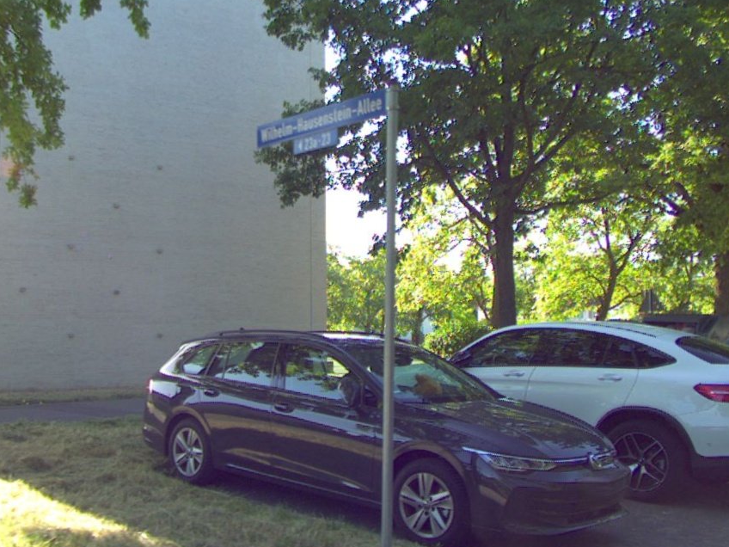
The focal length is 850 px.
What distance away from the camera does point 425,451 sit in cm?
665

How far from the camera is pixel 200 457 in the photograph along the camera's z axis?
25.7ft

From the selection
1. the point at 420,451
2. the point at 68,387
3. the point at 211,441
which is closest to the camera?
the point at 420,451

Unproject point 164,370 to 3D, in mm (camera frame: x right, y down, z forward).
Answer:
(-1990, 931, 8337)

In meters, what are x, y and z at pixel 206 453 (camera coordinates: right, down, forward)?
(-1.45, 1.61, 7.74)

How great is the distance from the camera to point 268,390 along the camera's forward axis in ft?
23.9

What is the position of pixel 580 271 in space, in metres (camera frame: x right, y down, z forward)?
(9.19, -0.01, 40.12)

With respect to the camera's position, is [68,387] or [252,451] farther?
[68,387]

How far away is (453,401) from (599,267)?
34.5 meters

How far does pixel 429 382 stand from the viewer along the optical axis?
7.15 meters

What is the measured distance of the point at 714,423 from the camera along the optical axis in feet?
26.7

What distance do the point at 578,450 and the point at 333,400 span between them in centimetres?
180

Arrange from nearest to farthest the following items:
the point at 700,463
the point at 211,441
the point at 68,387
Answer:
the point at 211,441 → the point at 700,463 → the point at 68,387

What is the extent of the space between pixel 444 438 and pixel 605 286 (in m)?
37.1

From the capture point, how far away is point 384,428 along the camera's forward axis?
6.42m

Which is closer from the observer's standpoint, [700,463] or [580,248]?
[700,463]

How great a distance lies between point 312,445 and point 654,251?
3903 centimetres

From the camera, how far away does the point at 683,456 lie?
8151mm

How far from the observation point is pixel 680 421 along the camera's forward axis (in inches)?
325

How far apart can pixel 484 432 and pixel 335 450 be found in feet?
3.99

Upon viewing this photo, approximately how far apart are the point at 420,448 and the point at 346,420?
1.96 feet

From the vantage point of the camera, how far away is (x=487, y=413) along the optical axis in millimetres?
6276

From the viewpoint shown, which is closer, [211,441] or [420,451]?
[420,451]
